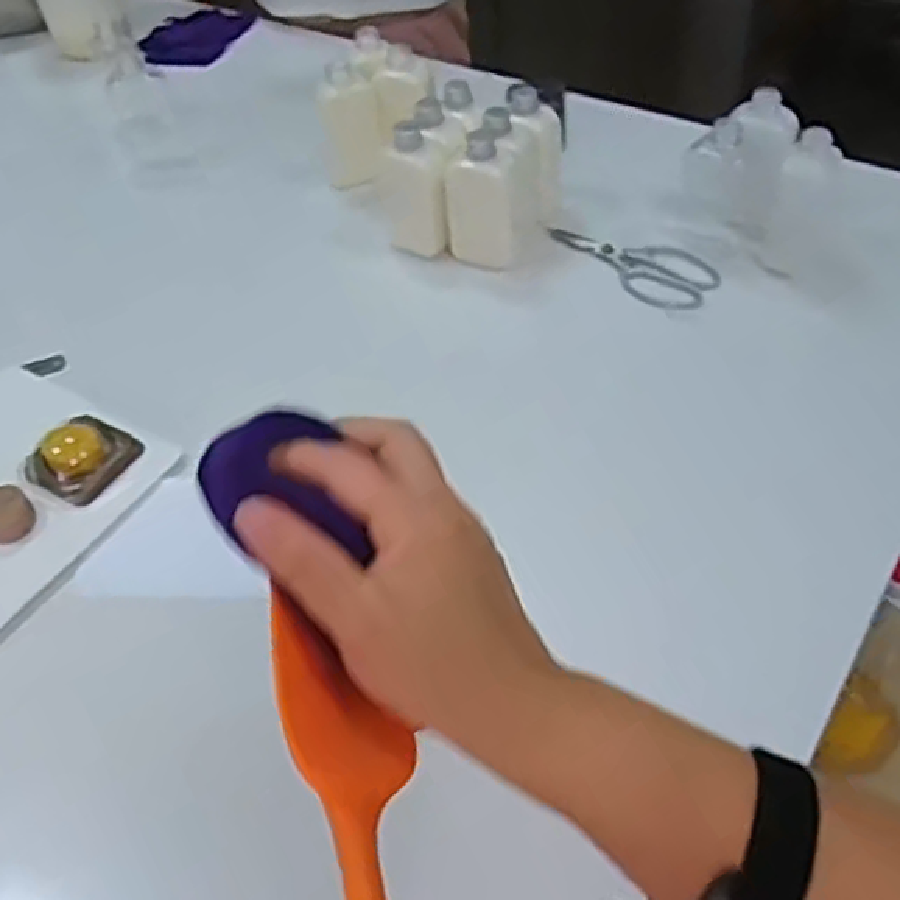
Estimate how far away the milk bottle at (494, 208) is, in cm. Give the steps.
Edges: (485, 130), (492, 270)
True size ≈ 14.8 cm
Apparent size = √((492 − 485)² + (270 − 130)²) = 140 px
Focal length ≈ 950 px
Distance = focal length × true size ÷ apparent size = 950 × 14.8 ÷ 140 = 100.4 cm
